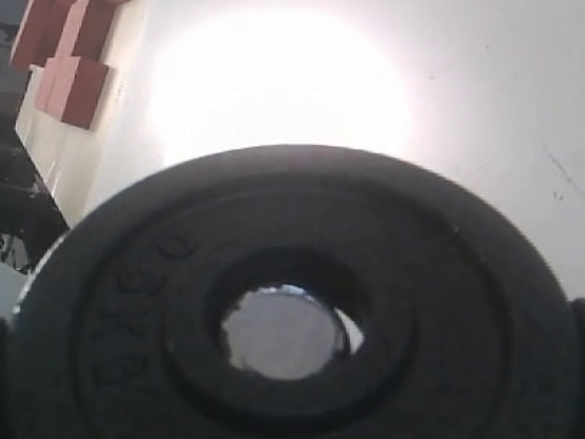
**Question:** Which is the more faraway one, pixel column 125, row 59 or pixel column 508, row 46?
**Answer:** Pixel column 125, row 59.

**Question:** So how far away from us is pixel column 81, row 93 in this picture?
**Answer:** 123.5 centimetres.

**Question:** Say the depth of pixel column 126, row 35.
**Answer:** 116.4 centimetres.

